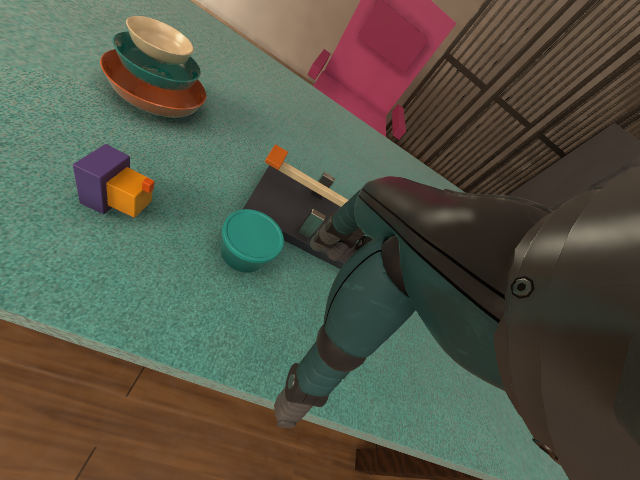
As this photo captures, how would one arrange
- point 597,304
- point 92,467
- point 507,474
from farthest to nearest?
point 92,467, point 507,474, point 597,304

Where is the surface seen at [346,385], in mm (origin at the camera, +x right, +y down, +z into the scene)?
(44, 244, 449)

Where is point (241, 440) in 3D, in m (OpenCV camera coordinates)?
(-0.278, 0.709, 0.947)

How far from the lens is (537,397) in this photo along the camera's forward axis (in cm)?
4.4

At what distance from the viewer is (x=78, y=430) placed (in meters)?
0.773

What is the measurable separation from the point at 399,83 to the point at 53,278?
1972 mm

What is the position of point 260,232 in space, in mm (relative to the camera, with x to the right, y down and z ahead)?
(-102, -13, 460)

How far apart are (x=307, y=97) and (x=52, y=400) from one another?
4.136ft

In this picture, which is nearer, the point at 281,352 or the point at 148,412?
the point at 281,352

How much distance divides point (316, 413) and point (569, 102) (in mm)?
3541

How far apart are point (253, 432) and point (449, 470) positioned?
2.132 feet

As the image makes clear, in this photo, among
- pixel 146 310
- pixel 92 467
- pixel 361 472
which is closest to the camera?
pixel 146 310

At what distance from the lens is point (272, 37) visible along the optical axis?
8.466 feet

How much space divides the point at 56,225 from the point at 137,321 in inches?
6.94

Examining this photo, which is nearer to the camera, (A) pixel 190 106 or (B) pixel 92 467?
(A) pixel 190 106

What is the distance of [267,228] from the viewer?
47.2cm

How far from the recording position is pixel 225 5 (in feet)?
8.102

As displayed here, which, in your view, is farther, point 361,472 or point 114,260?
point 361,472

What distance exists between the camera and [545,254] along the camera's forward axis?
0.047 m

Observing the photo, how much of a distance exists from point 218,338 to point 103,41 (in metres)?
0.733

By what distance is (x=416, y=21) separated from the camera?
1.523 metres

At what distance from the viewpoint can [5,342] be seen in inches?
31.36

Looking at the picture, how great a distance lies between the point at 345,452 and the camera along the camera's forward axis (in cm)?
109.5
